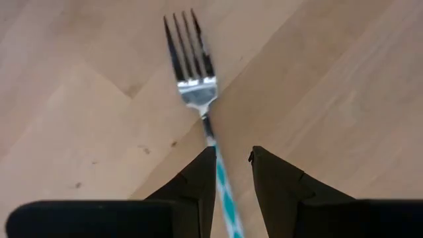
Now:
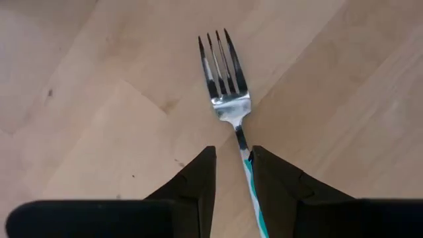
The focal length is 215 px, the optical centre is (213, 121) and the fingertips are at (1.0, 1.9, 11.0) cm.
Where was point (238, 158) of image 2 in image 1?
[203, 145]
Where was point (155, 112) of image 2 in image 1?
[118, 97]
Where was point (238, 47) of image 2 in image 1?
[205, 30]
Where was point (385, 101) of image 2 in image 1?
[342, 94]
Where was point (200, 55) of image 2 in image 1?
[166, 37]
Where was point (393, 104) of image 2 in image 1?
[349, 98]
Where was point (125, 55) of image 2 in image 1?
[82, 33]
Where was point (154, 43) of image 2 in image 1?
[115, 20]
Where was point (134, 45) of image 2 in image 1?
[93, 21]
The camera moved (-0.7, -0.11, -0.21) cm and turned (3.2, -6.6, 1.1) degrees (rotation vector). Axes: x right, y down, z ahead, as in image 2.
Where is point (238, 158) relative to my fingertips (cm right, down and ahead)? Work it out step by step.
Same point in image 1: (203, 145)
Lens distortion: small, but the point shifts too little to triangulate reliably
Estimated depth ~ 16.2 cm
Right of the camera = (x - centre x) * depth / focal length = (238 - 213) * 16.2 / 215 = 1.9 cm
Down from the camera = (y - centre y) * depth / focal length = (158 - 121) * 16.2 / 215 = 2.8 cm
Offset = (right, down, depth) - fingertips = (1.9, 2.8, 16.2) - (1.0, 1.9, 11.0) = (0.9, 0.9, 5.2) cm
Would closing now pinch that exact spot? no
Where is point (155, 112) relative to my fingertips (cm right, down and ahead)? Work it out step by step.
Same point in image 1: (118, 97)
Lens distortion: small
With the camera's turn undone = (118, 97) rotated by (-3.2, 6.6, -1.1) degrees = (146, 111)
Shift in x = 146 - 155 = -9 px, too small to triangulate
Estimated depth ~ 16.3 cm
Right of the camera = (x - centre x) * depth / focal length = (155 - 213) * 16.3 / 215 = -4.4 cm
Down from the camera = (y - centre y) * depth / focal length = (112 - 121) * 16.3 / 215 = -0.7 cm
Offset = (right, down, depth) - fingertips = (-4.4, -0.7, 16.3) - (1.0, 1.9, 11.0) = (-5.4, -2.6, 5.3) cm
Would closing now pinch that exact spot? no
